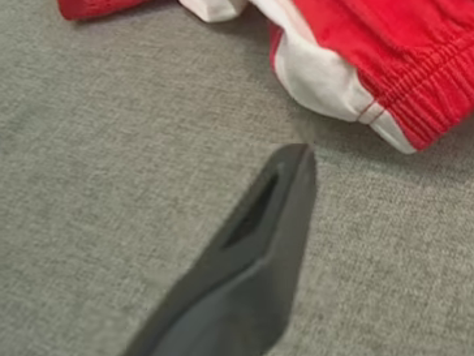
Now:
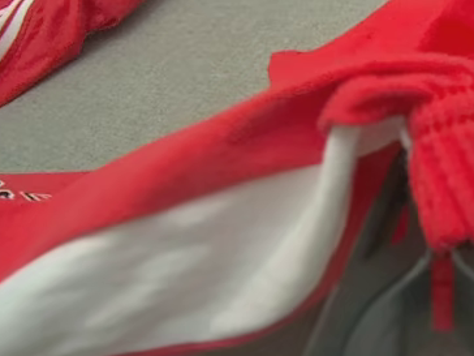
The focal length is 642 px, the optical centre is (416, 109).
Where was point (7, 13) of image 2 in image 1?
out of view
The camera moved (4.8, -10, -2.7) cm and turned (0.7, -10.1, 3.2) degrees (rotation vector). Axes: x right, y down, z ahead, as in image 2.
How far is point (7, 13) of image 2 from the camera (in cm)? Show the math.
In image 1: out of view, so can't triangulate
Depth: about 43.3 cm
